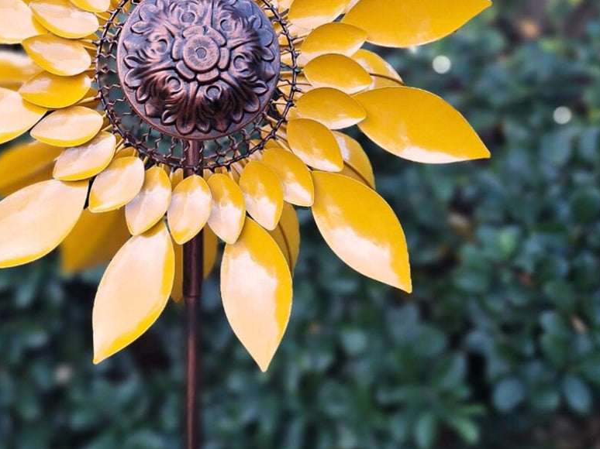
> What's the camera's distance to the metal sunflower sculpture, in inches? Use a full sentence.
The metal sunflower sculpture lies at roughly 33.5 inches from the camera.
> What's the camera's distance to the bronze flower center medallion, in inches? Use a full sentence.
The bronze flower center medallion lies at roughly 33.6 inches from the camera.
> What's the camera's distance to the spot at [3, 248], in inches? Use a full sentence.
The spot at [3, 248] lies at roughly 33.7 inches from the camera.
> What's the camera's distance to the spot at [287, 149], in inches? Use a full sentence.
The spot at [287, 149] lies at roughly 35.1 inches from the camera.
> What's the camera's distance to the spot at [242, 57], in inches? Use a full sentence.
The spot at [242, 57] lies at roughly 33.7 inches from the camera.
